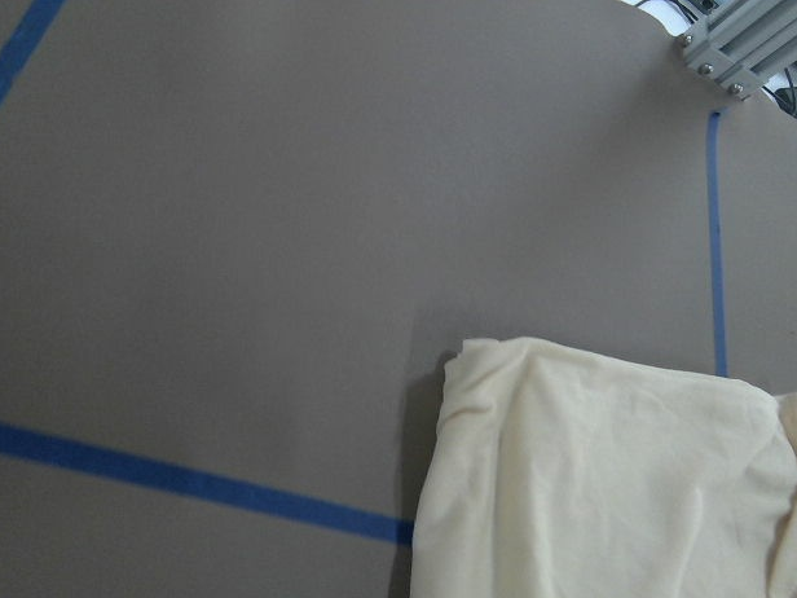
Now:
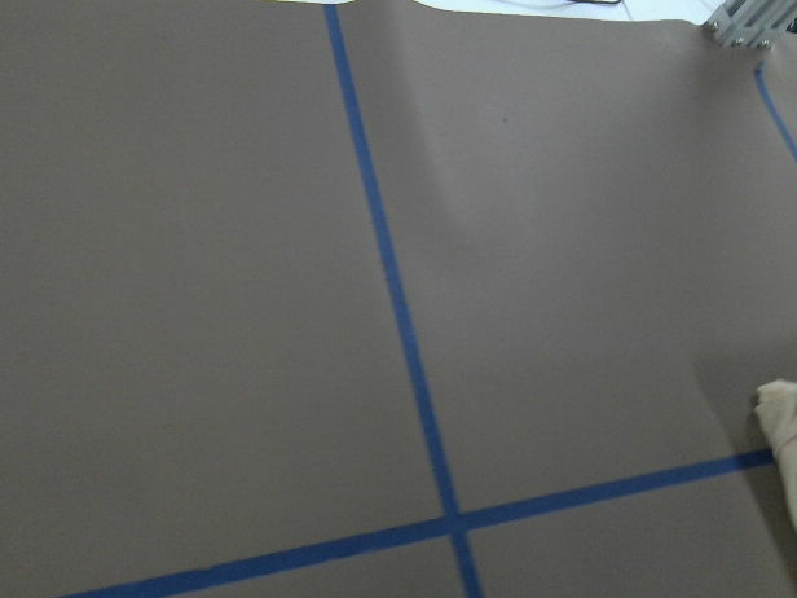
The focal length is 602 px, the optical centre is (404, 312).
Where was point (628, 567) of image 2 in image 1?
[314, 575]
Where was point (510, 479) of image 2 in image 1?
[189, 383]
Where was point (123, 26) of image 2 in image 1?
out of view
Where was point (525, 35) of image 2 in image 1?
out of view
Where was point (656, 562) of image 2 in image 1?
[363, 584]
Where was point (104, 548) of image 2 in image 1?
out of view
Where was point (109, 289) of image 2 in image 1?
out of view
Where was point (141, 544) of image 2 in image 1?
out of view
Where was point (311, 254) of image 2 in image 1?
out of view
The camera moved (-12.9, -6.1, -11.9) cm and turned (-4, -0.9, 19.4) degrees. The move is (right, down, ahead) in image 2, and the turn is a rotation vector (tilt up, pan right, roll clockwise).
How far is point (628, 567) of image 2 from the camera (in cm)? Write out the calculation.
In image 1: (314, 575)
Lens distortion: small
With the camera's turn undone = (314, 575) rotated by (4, 0.9, -19.4) degrees = (409, 540)
Parallax in x = 409 - 628 = -219 px
Pixels from centre = 409 - 404 = 5 px
Depth = (focal length × move right - pixels from centre × move ahead) / parallax = (602 × (-12.9) - 5 × (-11.9)) / (-219) = (-7765.8 - (-59.5)) / (-219) = -7706.3 / (-219) = 35.2 cm
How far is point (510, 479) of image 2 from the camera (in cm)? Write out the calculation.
In image 1: (189, 383)
Lens distortion: small
With the camera's turn undone = (189, 383) rotated by (4, 0.9, -19.4) degrees = (230, 406)
Parallax in x = 230 - 510 = -280 px
Pixels from centre = 230 - 404 = -174 px
Depth = (focal length × move right - pixels from centre × move ahead) / parallax = (602 × (-12.9) - (-174) × (-11.9)) / (-280) = (-7765.8 - 2070.6) / (-280) = -9836.4 / (-280) = 35.1 cm
